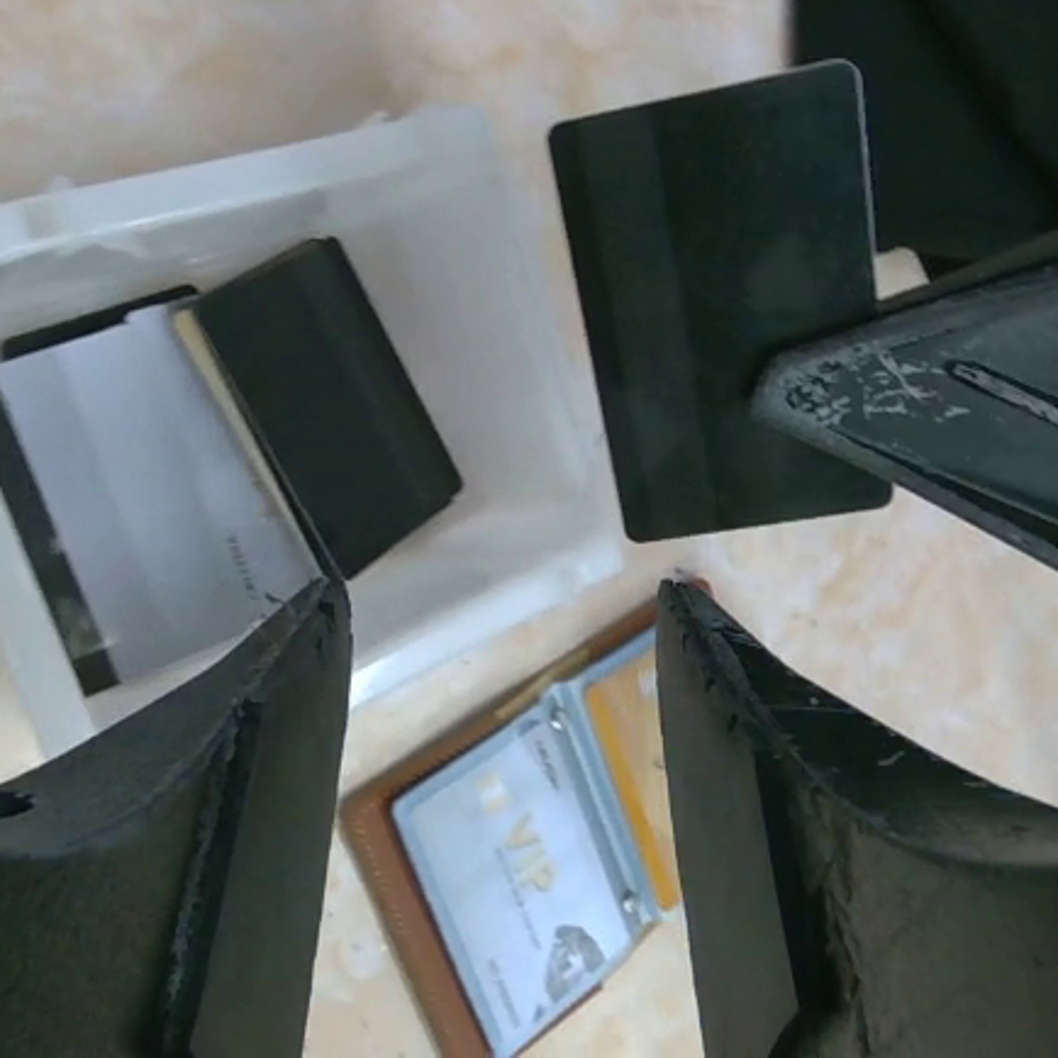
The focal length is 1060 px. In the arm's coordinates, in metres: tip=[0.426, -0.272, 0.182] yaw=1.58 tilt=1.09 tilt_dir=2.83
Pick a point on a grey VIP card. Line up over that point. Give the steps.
Grey VIP card: at (537, 839)
Where the gripper would land: (205, 611)
Error right in the image: about 0.114 m
Error up in the image: about -0.072 m
Image right, in the arm's axes = (cos(yaw), sin(yaw)) = (cos(1.58), sin(1.58)) = (-0.009, 1.000)
Image up, in the arm's axes = (-sin(yaw), cos(yaw)) = (-1.000, -0.009)
Move = error right * image right + error up * image up = 0.114 * (-0.009, 1.000) + (-0.072) * (-1.000, -0.009) = (0.071, 0.115) m
Target = tip + move = (0.426, -0.272) + (0.071, 0.115) = (0.497, -0.157) m
Distance to move = sqrt(0.071^2 + 0.115^2) = 0.135 m
Already lined up (within 0.02 m)? 0.135 >= 0.02, so no
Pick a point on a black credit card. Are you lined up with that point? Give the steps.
Black credit card: at (720, 301)
Where the gripper would land: (205, 611)
Error right in the image: about 0.054 m
Error up in the image: about 0.057 m
Image right, in the arm's axes = (cos(yaw), sin(yaw)) = (cos(1.58), sin(1.58)) = (-0.009, 1.000)
Image up, in the arm's axes = (-sin(yaw), cos(yaw)) = (-1.000, -0.009)
Move = error right * image right + error up * image up = 0.054 * (-0.009, 1.000) + 0.057 * (-1.000, -0.009) = (-0.057, 0.053) m
Target = tip + move = (0.426, -0.272) + (-0.057, 0.053) = (0.369, -0.219) m
Distance to move = sqrt((-0.057)^2 + 0.053^2) = 0.078 m
Lined up (within 0.02 m)? 0.078 >= 0.02, so no
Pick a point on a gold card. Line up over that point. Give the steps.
Gold card: at (627, 742)
Where the gripper would land: (205, 611)
Error right in the image: about 0.150 m
Error up in the image: about -0.043 m
Image right, in the arm's axes = (cos(yaw), sin(yaw)) = (cos(1.58), sin(1.58)) = (-0.009, 1.000)
Image up, in the arm's axes = (-sin(yaw), cos(yaw)) = (-1.000, -0.009)
Move = error right * image right + error up * image up = 0.150 * (-0.009, 1.000) + (-0.043) * (-1.000, -0.009) = (0.042, 0.150) m
Target = tip + move = (0.426, -0.272) + (0.042, 0.150) = (0.468, -0.122) m
Distance to move = sqrt(0.042^2 + 0.150^2) = 0.156 m
Already lined up (within 0.02 m)? 0.156 >= 0.02, so no
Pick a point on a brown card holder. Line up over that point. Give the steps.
Brown card holder: at (393, 864)
Where the gripper would land: (205, 611)
Error right in the image: about 0.065 m
Error up in the image: about -0.075 m
Image right, in the arm's axes = (cos(yaw), sin(yaw)) = (cos(1.58), sin(1.58)) = (-0.009, 1.000)
Image up, in the arm's axes = (-sin(yaw), cos(yaw)) = (-1.000, -0.009)
Move = error right * image right + error up * image up = 0.065 * (-0.009, 1.000) + (-0.075) * (-1.000, -0.009) = (0.074, 0.066) m
Target = tip + move = (0.426, -0.272) + (0.074, 0.066) = (0.500, -0.206) m
Distance to move = sqrt(0.074^2 + 0.066^2) = 0.099 m
Already lined up (within 0.02 m)? 0.099 >= 0.02, so no
